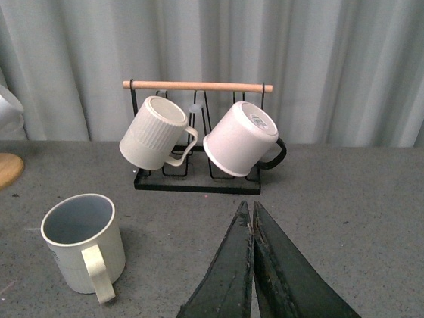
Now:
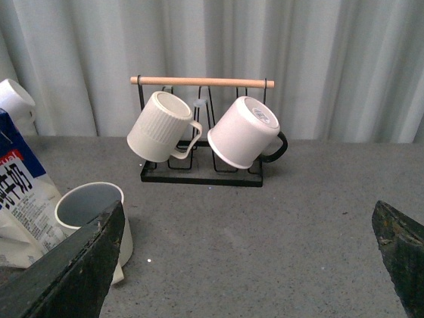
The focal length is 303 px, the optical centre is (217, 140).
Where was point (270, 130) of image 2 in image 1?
[268, 137]
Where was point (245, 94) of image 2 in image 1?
[242, 98]
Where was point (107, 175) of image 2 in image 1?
[100, 182]
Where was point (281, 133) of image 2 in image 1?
[279, 140]
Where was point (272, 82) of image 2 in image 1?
[270, 87]
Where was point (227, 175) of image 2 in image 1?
[224, 182]
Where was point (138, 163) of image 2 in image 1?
[131, 169]
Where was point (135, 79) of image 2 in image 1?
[127, 83]
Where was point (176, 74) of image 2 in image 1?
[171, 77]
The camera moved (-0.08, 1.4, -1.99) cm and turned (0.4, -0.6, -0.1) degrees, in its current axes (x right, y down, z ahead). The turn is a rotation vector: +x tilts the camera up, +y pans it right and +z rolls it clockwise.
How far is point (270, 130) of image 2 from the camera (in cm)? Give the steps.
In image 1: (268, 137)
Lens distortion: small
Corrected for the turn = (268, 137) rotated by (-0.4, 0.6, 0.1) degrees = (271, 139)
Disparity in y = 139 − 130 = 9 px, too small to triangulate
Depth by eye ≈ 46.3 cm
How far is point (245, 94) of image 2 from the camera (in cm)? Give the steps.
In image 1: (242, 98)
Lens distortion: small
Corrected for the turn = (242, 98) rotated by (-0.4, 0.6, 0.1) degrees = (245, 100)
Disparity in y = 100 − 94 = 6 px, too small to triangulate
Depth by eye ≈ 55.8 cm
